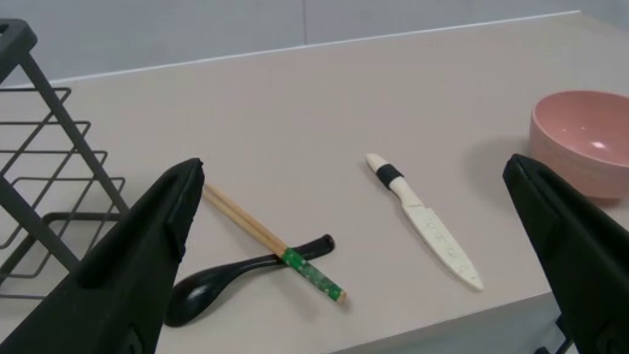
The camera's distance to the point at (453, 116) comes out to 55.6 centimetres.
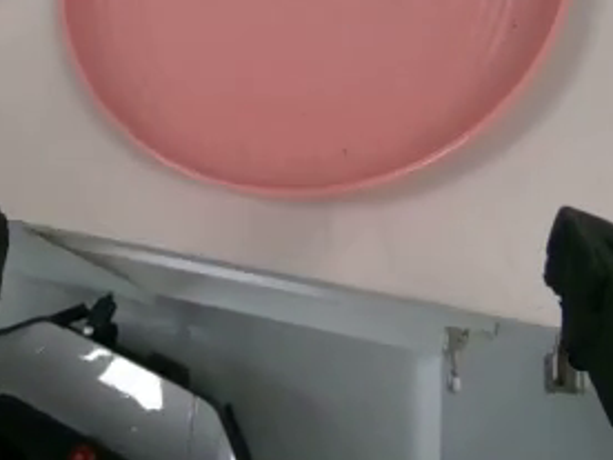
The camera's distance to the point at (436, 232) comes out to 24.1 centimetres.
